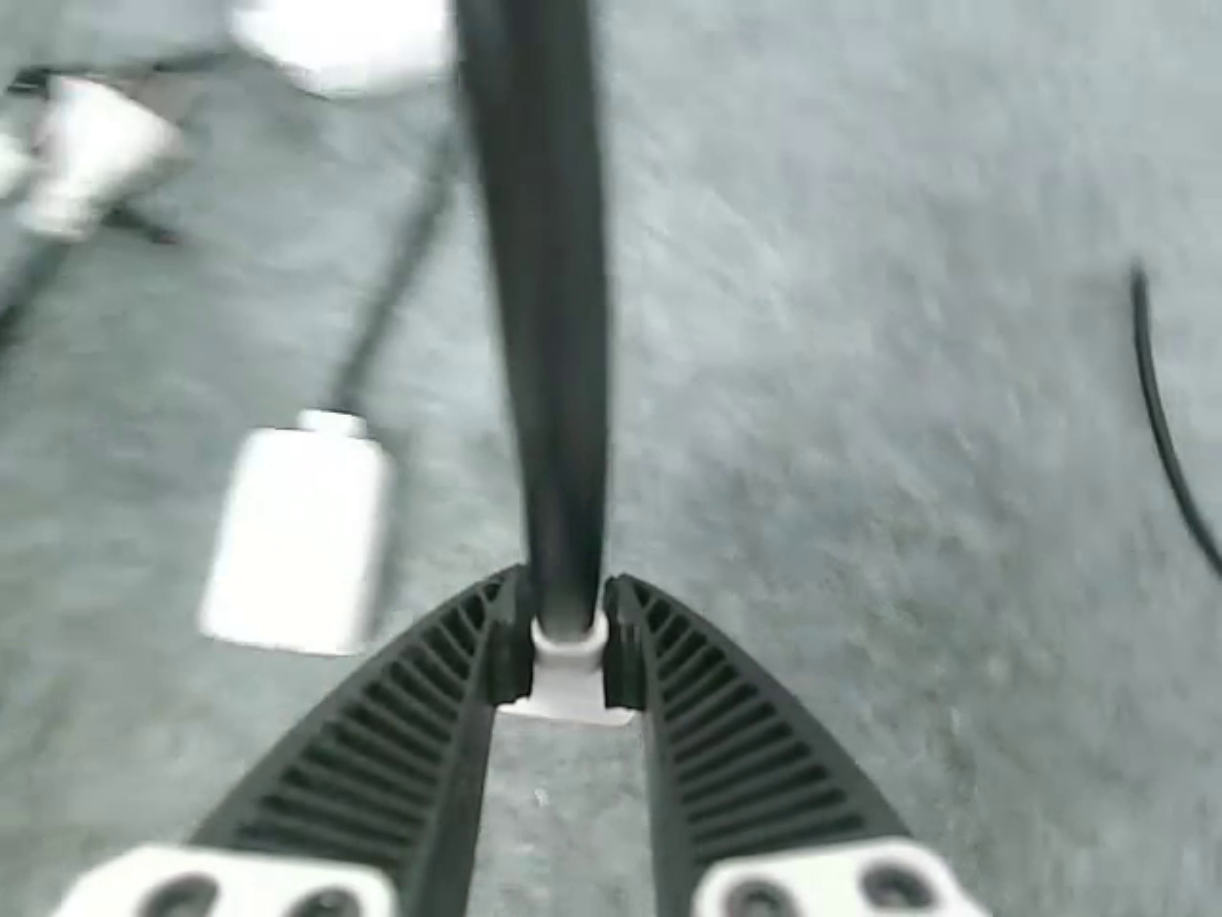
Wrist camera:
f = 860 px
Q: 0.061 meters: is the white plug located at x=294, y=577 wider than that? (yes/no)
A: no
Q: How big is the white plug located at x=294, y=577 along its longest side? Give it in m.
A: approx. 0.061 meters
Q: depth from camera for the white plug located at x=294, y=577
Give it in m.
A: approx. 0.218 meters
